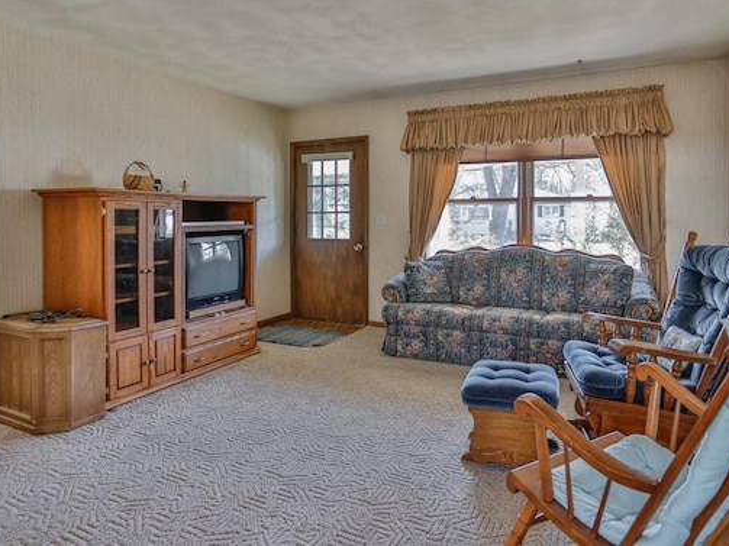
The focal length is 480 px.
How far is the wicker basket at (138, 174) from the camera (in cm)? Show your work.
Edge pixels: (121, 177), (155, 177)
Actual span ≈ 24.7 cm
Apparent span = 155 − 121 = 34 px
Distance = focal length × actual span ÷ apparent span = 480 × 24.7 ÷ 34 = 348.7 cm
